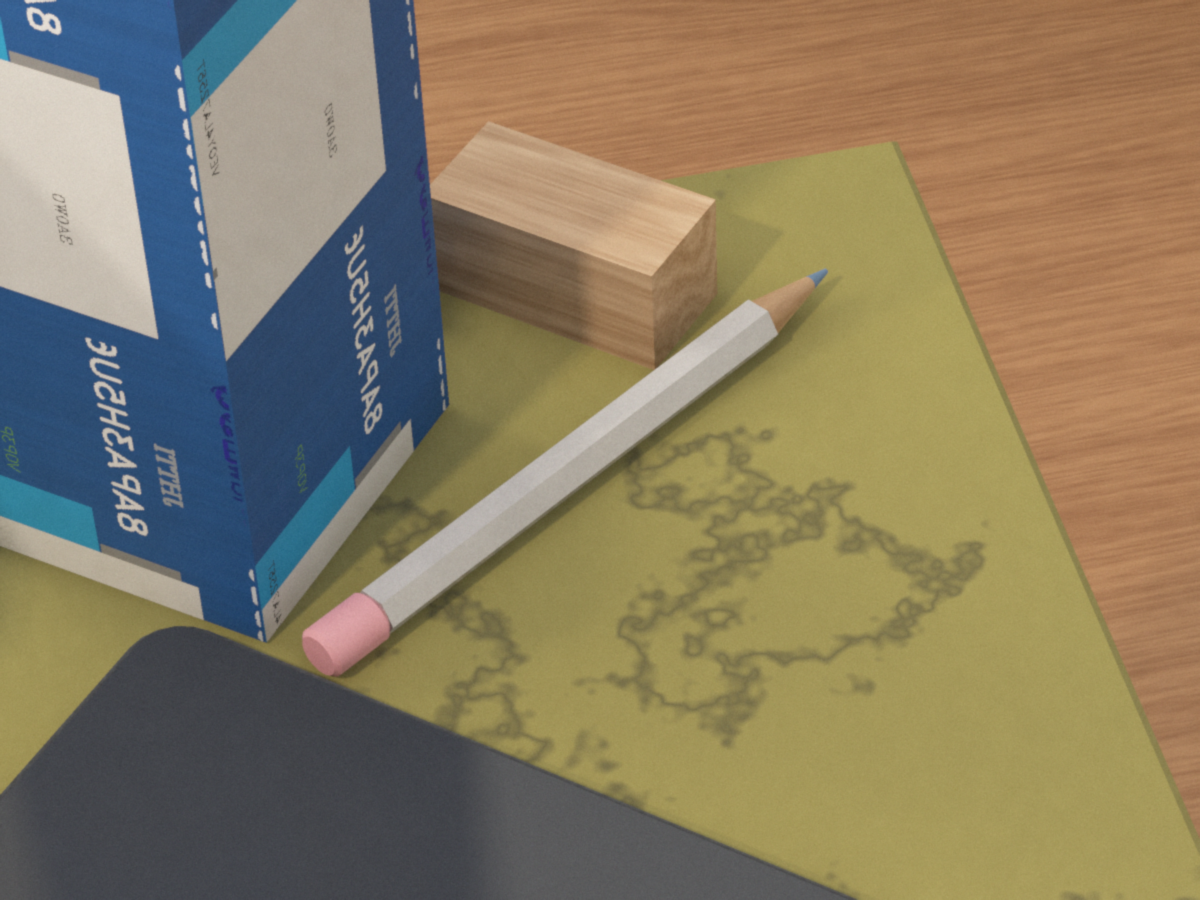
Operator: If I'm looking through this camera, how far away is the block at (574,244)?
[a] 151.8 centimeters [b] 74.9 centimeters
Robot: [b]
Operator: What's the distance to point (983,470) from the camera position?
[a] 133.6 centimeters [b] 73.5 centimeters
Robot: [b]
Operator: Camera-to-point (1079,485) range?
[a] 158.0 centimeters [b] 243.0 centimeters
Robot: [a]
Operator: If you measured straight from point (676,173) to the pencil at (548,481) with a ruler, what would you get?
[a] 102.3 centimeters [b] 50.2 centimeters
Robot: [a]
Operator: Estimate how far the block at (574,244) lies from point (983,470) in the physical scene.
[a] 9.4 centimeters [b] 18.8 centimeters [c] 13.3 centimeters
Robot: [a]
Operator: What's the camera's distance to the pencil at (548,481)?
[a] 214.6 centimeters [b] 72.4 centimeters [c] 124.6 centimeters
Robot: [b]
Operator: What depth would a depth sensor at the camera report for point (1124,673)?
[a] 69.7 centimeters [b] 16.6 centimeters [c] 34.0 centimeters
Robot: [a]
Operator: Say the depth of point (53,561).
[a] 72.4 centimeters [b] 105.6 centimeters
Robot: [a]
